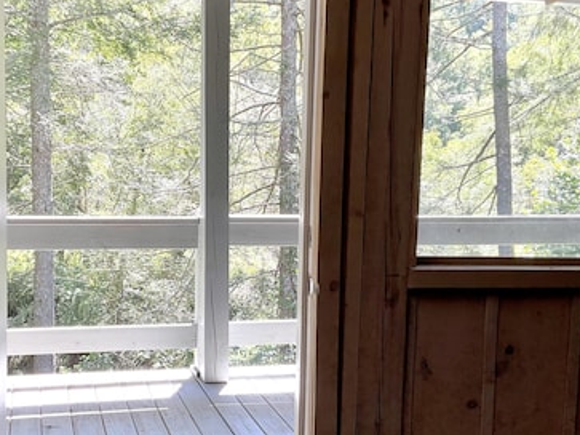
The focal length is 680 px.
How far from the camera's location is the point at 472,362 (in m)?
2.14

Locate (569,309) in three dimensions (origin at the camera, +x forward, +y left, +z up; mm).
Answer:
(2210, -886, -294)

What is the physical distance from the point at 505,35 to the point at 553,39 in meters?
0.17

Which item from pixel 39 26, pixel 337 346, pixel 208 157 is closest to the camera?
pixel 337 346

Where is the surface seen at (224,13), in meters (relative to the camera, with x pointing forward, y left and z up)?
(3.77, 0.37, 1.13)

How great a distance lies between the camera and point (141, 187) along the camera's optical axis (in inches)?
294

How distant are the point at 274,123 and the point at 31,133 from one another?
2735mm

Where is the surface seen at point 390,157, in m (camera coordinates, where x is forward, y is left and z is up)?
(2.00, -0.29, 0.17)

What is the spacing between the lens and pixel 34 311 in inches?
287

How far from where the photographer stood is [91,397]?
12.1 feet

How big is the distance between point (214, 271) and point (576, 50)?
91.3 inches

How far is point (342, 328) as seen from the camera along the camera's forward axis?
201cm

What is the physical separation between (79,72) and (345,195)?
5906mm

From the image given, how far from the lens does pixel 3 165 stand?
1738mm

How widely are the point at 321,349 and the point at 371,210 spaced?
1.43 ft

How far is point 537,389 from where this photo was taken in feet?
7.24

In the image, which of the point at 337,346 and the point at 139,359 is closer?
the point at 337,346

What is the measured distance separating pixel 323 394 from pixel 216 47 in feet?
7.72

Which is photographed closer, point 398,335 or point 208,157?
point 398,335

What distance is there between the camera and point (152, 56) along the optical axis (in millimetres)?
7440

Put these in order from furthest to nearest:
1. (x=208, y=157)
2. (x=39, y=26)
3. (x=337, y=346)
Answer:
1. (x=39, y=26)
2. (x=208, y=157)
3. (x=337, y=346)

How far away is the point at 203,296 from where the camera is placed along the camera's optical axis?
3995mm

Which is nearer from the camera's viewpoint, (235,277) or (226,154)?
(226,154)
